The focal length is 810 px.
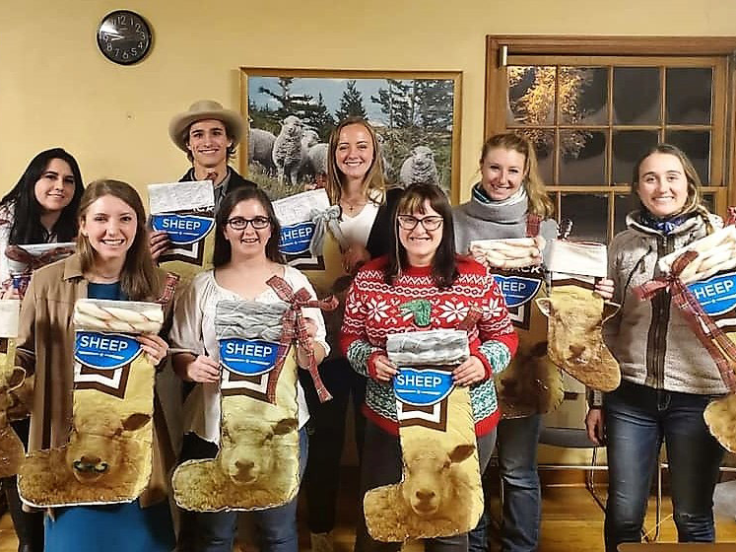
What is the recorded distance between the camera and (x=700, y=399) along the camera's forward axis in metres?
2.04

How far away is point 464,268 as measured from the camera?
2014 mm

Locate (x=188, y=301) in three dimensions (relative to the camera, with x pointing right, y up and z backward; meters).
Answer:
(-0.44, -0.06, -1.98)

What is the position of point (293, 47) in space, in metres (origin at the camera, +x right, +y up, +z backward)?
(-0.29, 0.88, -3.11)

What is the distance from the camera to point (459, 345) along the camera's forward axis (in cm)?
187

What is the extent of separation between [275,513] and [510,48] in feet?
6.73

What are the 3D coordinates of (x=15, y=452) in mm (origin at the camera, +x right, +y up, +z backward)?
(-840, -421, -1917)

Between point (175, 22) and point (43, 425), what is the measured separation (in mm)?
1775

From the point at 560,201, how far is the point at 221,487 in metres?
1.98

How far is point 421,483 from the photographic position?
1.87 meters

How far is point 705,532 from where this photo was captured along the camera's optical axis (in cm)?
210

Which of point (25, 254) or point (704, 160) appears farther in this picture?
point (704, 160)

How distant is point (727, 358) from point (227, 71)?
2.05 m

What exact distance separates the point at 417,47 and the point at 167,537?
6.73ft

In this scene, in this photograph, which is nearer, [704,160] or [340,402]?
[340,402]

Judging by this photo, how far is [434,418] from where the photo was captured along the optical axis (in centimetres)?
188

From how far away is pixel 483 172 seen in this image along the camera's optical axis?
2.31m

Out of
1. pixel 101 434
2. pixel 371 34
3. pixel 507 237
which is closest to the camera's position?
pixel 101 434

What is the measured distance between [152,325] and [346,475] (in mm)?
1638

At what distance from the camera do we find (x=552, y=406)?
2318 mm

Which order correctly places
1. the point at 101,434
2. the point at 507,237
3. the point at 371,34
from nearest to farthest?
the point at 101,434
the point at 507,237
the point at 371,34

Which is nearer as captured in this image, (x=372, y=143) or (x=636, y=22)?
(x=372, y=143)

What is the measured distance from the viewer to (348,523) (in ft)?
9.42
